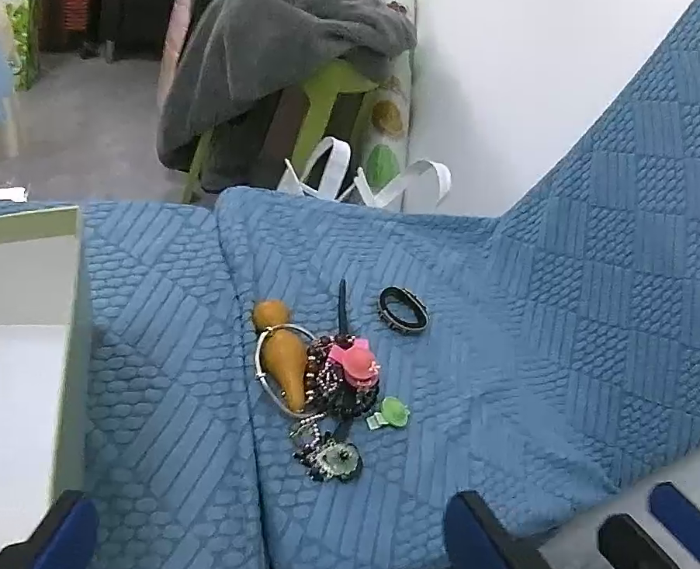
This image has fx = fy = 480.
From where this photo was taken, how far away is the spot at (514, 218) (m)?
0.556

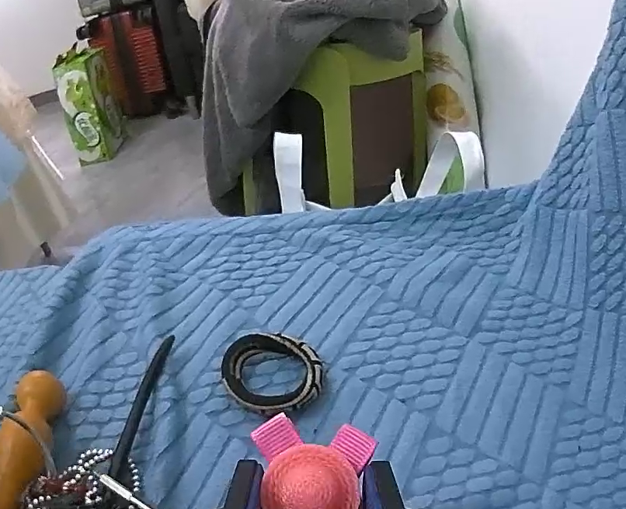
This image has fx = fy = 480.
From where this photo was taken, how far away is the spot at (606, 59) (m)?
0.243

